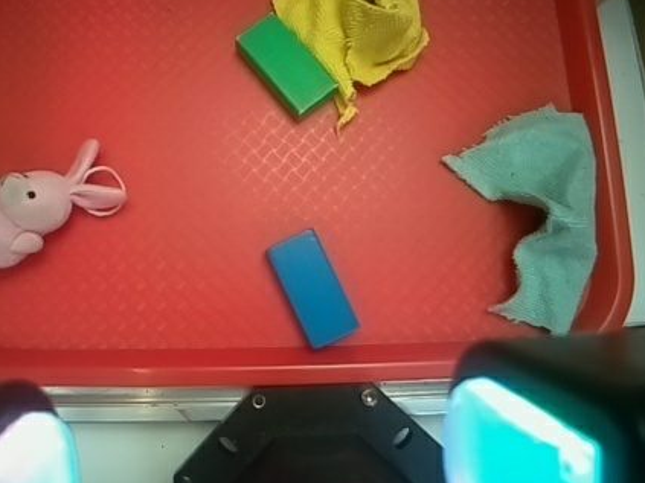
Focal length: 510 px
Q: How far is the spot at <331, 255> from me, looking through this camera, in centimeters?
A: 28.4 centimeters.
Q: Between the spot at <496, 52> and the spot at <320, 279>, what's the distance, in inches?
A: 6.7 inches or so.
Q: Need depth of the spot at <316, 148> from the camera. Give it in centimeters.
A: The camera is 28.7 centimeters from the spot at <316, 148>.
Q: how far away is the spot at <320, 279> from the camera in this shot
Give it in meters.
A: The depth is 0.275 meters.
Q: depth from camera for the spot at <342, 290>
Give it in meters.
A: Approximately 0.276 meters.
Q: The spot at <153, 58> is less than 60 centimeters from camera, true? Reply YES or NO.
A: YES
